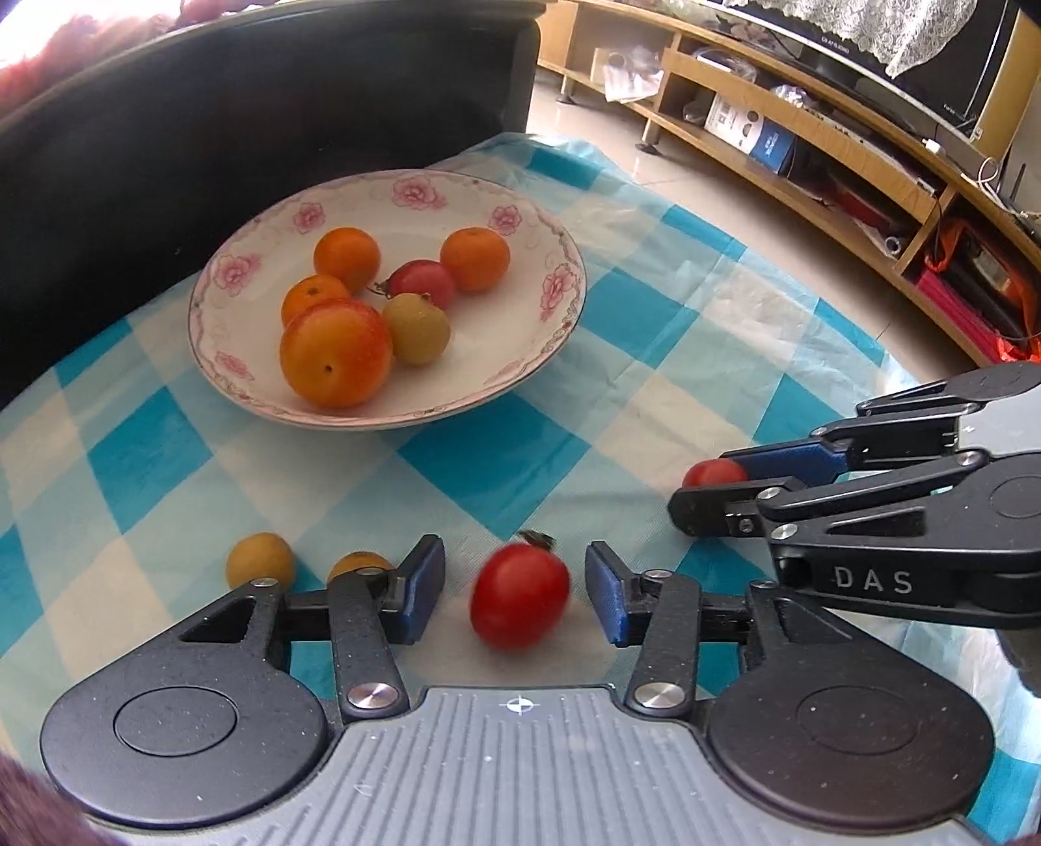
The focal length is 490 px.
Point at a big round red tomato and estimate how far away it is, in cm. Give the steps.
Position in the image: (522, 589)
Edge pixels: (476, 583), (562, 612)
Size in the image = √((562 - 476)² + (612 - 583)²) = 91 px
Real size ≈ 2.7 cm
Distance = focal length × real size / size in the image = 490 × 2.7 / 91 = 14.5 cm
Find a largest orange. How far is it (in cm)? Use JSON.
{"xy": [337, 351], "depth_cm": 15.9}
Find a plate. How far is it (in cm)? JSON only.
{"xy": [507, 330], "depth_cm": 21.7}
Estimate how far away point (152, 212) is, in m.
0.191
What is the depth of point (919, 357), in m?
0.791
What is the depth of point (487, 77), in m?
0.283
